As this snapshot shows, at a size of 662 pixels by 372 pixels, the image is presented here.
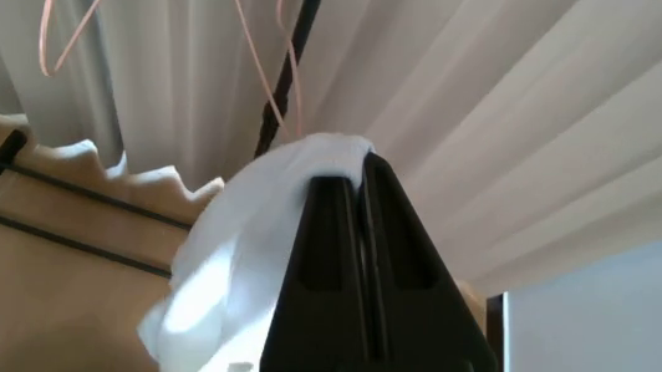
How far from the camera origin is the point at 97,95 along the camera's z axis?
1.004m

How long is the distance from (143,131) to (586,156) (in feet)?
3.602

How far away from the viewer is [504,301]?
146.0cm

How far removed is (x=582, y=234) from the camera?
1.101m

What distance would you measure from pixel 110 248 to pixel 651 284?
57.79 inches

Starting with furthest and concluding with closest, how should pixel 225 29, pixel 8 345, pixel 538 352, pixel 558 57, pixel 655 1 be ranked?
pixel 538 352, pixel 8 345, pixel 225 29, pixel 558 57, pixel 655 1

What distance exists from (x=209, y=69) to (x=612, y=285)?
116.0cm

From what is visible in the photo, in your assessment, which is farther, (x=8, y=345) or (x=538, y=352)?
(x=538, y=352)

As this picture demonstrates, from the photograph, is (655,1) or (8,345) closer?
(655,1)

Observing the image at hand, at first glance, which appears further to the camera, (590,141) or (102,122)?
(102,122)

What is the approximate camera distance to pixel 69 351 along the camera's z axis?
41.85 inches

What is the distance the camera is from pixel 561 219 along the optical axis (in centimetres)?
106.8

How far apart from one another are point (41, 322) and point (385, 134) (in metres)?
1.039

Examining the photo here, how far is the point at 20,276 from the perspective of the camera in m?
1.103

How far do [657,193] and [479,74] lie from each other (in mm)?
528

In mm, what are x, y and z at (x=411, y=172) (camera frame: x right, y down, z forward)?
(200, -34, 1021)

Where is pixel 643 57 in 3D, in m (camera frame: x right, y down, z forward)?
(0.493, -0.202, 0.642)

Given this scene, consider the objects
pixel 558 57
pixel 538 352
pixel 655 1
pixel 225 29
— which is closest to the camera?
pixel 655 1

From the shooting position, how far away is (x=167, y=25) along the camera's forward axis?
0.830 metres

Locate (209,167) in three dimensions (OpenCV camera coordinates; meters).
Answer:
(-0.383, -0.059, 1.271)

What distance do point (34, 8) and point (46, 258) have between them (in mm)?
689

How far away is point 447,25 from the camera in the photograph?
25.93 inches

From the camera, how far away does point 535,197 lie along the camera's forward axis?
1.015 meters
